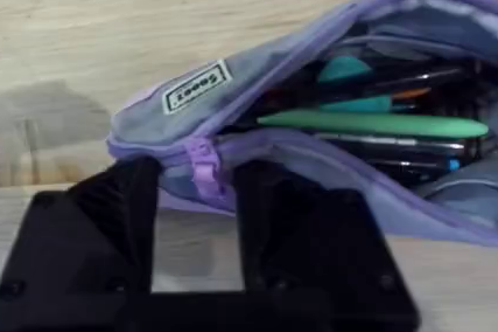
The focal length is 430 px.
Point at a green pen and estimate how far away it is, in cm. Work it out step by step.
Position in the image: (376, 123)
Edge pixels: (259, 118), (486, 128)
Size in the image = √((486 − 259)² + (128 − 118)²) = 227 px
True size ≈ 11.2 cm
Distance from the camera = focal length × true size / size in the image = 430 × 11.2 / 227 = 21.2 cm
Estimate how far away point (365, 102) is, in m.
0.225
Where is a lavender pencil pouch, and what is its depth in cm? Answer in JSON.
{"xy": [328, 104], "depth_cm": 22.7}
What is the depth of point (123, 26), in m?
0.285
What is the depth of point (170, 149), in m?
0.203
